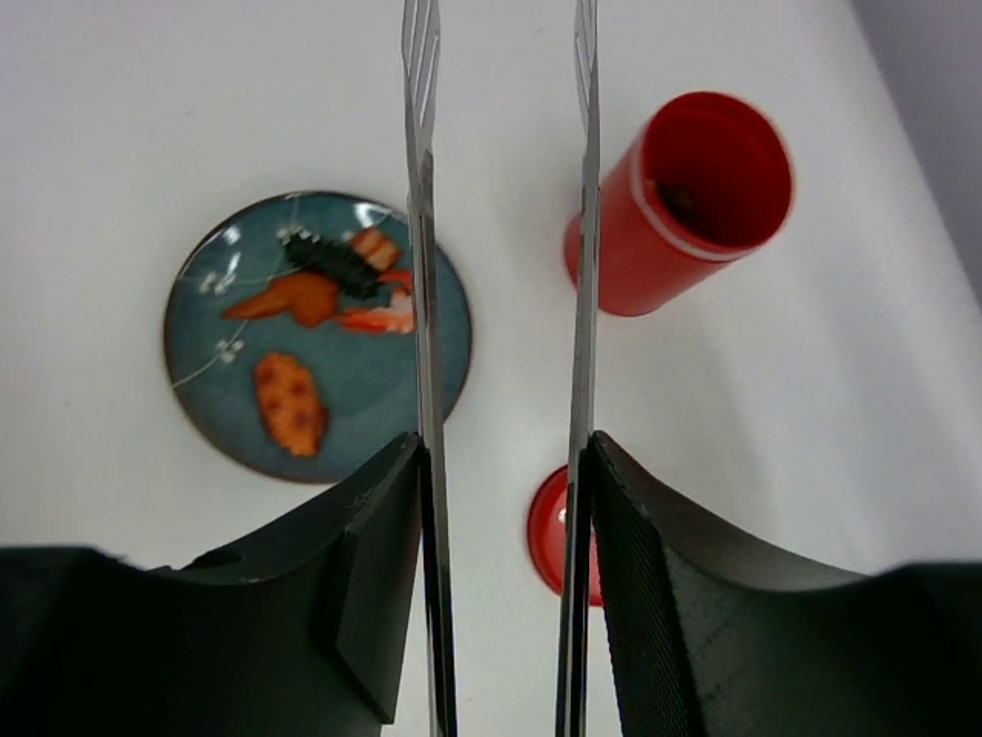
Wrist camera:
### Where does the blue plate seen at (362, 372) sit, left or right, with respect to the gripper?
Left.

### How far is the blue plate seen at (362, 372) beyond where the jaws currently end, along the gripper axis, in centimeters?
19.9 centimeters.

